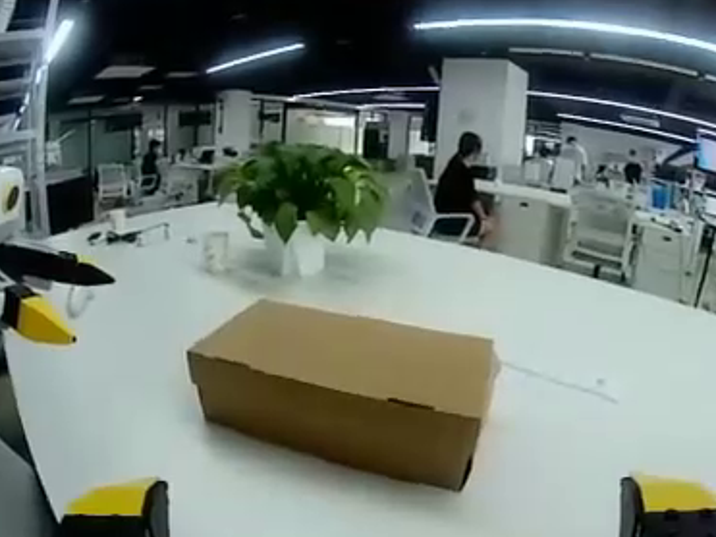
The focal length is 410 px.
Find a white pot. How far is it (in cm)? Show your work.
Location: (300, 255)
Edge pixels: (267, 250), (323, 250)
Apparent size = 323 - 267 = 56 px
True size ≈ 12.7 cm
Depth = focal length · true size / apparent size = 410 · 12.7 / 56 = 93.0 cm
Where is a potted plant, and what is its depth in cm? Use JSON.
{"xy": [307, 196], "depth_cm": 78.6}
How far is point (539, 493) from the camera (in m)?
0.347
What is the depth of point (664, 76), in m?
3.743
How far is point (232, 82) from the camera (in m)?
5.524
